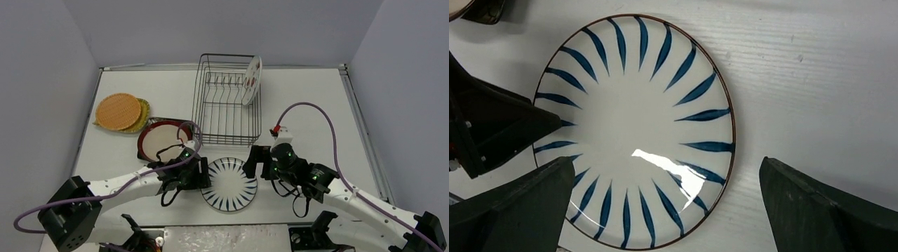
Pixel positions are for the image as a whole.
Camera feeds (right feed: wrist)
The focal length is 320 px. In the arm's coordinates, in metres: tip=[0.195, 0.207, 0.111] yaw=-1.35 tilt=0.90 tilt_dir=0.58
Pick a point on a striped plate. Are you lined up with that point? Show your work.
Striped plate: at (635, 129)
Where the gripper would land, going straight down: (725, 142)
Offset right in the picture ≈ -0.081 m
Offset up in the picture ≈ 0.008 m
Picture right, in the arm's axes = (cos(yaw), sin(yaw)) = (cos(-1.35), sin(-1.35)) = (0.219, -0.976)
Picture up, in the arm's axes = (-sin(yaw), cos(yaw)) = (0.976, 0.219)
Move = offset right · picture right + offset up · picture up = -0.081 · (0.219, -0.976) + 0.008 · (0.976, 0.219) = (-0.010, 0.081) m
Target = tip + move = (0.195, 0.207) + (-0.010, 0.081) = (0.185, 0.288) m
Length of the move = √((-0.010)² + 0.081²) = 0.082 m
Lined up (within 0.02 m)? 0.082 ≥ 0.02, so no
